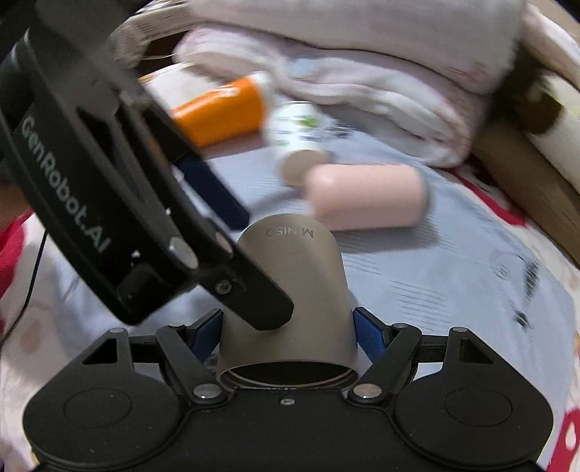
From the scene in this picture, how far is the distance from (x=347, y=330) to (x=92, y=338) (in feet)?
0.69

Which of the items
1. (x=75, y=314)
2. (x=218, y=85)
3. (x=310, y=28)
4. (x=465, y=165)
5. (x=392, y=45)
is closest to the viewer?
(x=75, y=314)

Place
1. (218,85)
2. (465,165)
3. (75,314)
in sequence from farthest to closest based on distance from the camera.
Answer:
(218,85) → (465,165) → (75,314)

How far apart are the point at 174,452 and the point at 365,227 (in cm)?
23.1

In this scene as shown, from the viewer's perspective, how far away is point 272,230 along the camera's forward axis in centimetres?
13.7

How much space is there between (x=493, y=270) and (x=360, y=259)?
172mm

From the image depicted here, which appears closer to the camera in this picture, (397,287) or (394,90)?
(397,287)

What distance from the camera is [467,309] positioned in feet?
0.71

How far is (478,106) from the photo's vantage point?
12.22 inches

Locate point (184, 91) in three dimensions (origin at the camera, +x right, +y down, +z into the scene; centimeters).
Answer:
(-20.3, -32.1, 44.7)

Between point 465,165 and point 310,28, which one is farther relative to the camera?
point 465,165

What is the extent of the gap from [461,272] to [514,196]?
25.6 centimetres

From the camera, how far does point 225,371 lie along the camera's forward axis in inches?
4.32

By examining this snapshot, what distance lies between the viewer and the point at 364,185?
0.720 feet

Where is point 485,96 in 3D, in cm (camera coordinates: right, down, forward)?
(35.5, -27.6, 31.9)

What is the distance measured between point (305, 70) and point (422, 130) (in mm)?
203

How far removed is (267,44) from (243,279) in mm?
460

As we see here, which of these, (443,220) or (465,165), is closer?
(443,220)

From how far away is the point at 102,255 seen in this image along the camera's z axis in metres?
0.05

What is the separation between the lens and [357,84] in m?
0.32

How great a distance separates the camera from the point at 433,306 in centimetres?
21.9

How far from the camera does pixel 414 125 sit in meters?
0.30

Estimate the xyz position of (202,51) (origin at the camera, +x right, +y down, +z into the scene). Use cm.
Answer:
(-16.8, -40.5, 41.6)
